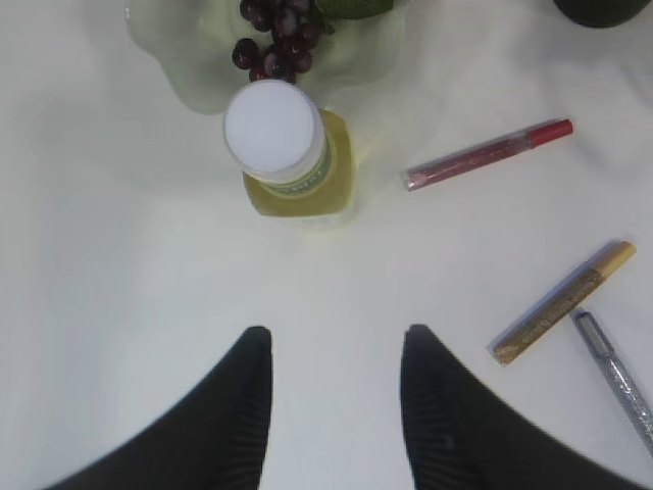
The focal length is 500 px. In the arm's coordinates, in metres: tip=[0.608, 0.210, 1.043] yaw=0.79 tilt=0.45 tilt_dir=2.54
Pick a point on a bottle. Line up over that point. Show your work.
Bottle: pixel (291, 147)
Spot straight below the gripper: (360, 293)
Gap right in the image ≈ -0.024 m
Gap up in the image ≈ 0.069 m
Image right, in the arm's axes = (cos(yaw), sin(yaw)) = (cos(0.79), sin(0.79)) = (0.704, 0.710)
Image up, in the arm's axes = (-sin(yaw), cos(yaw)) = (-0.710, 0.704)
Move = gap right × image right + gap up × image up = -0.024 × (0.704, 0.710) + 0.069 × (-0.710, 0.704) = (-0.066, 0.032) m
Target = tip + move = (0.608, 0.210) + (-0.066, 0.032) = (0.542, 0.242) m
Length of the move = √((-0.066)² + 0.032²) = 0.073 m
Lined up before moving (within 0.02 m)? 0.073 ≥ 0.02, so no
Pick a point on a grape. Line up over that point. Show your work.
Grape: pixel (246, 50)
Spot straight below the gripper: (360, 293)
Gap right in the image ≈ -0.088 m
Gap up in the image ≈ 0.184 m
Image right, in the arm's axes = (cos(yaw), sin(yaw)) = (cos(0.79), sin(0.79)) = (0.704, 0.710)
Image up, in the arm's axes = (-sin(yaw), cos(yaw)) = (-0.710, 0.704)
Move = gap right × image right + gap up × image up = -0.088 × (0.704, 0.710) + 0.184 × (-0.710, 0.704) = (-0.193, 0.067) m
Target = tip + move = (0.608, 0.210) + (-0.193, 0.067) = (0.415, 0.277) m
Length of the move = √((-0.193)² + 0.067²) = 0.204 m
Lined up before moving (within 0.02 m)? 0.204 ≥ 0.02, so no
